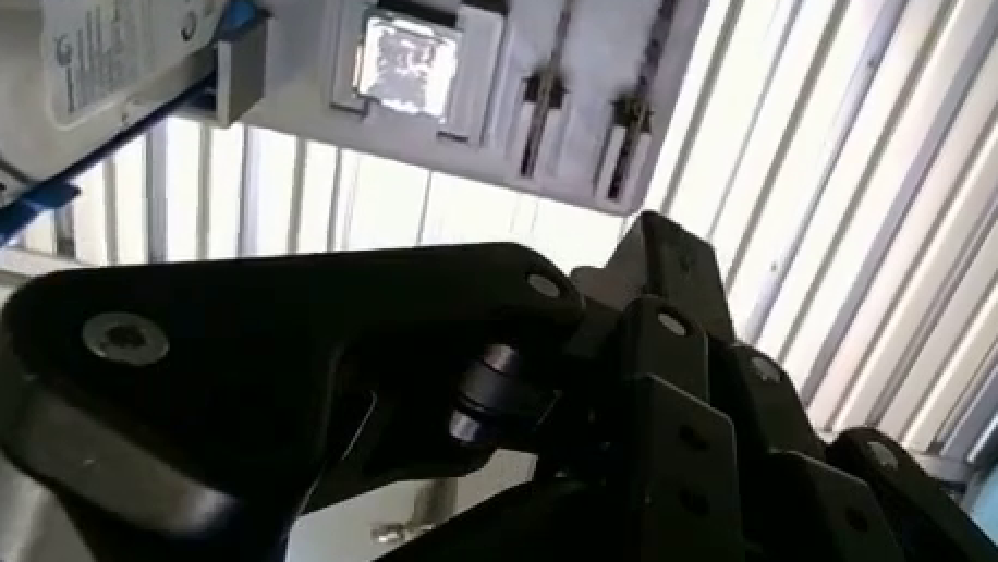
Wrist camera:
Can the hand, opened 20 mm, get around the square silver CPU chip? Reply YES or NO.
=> NO
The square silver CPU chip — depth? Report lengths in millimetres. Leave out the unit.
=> 325
